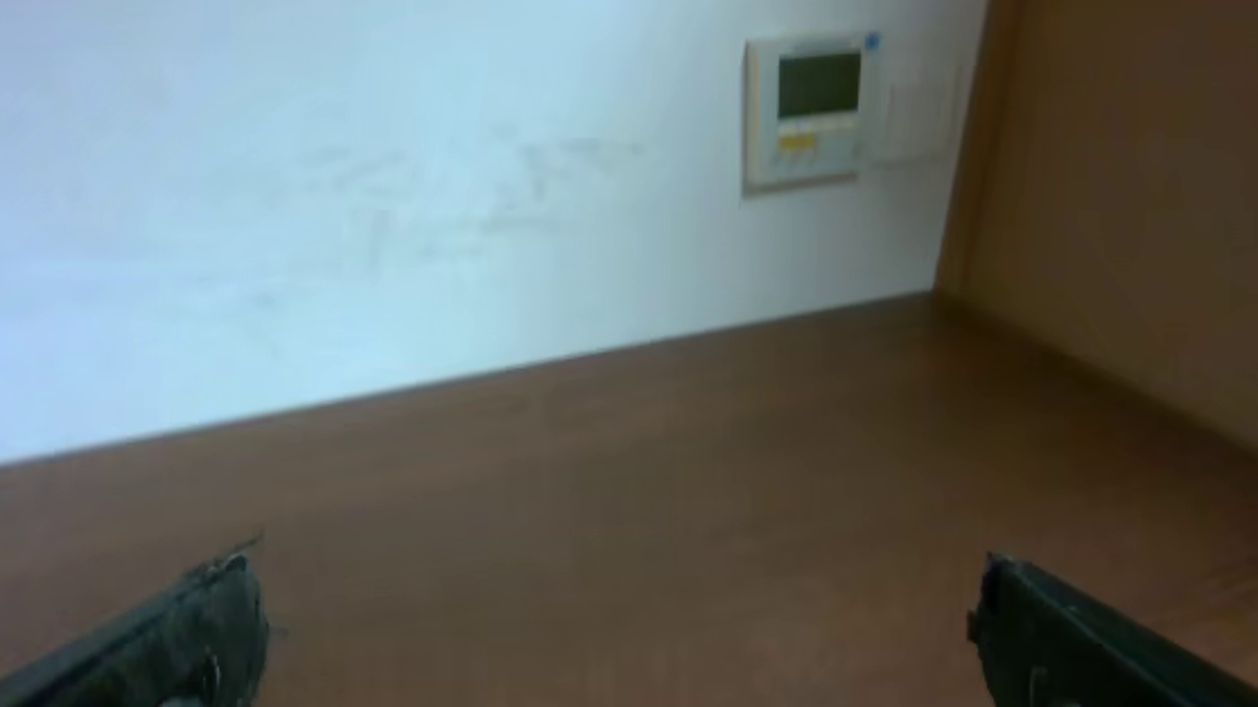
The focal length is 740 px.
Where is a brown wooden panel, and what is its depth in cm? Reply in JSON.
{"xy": [1175, 147], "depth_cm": 53.6}
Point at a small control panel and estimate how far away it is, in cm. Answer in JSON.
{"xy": [816, 107], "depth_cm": 64.8}
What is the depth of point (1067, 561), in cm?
41.4
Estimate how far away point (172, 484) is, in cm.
52.4
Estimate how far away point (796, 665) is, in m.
0.361
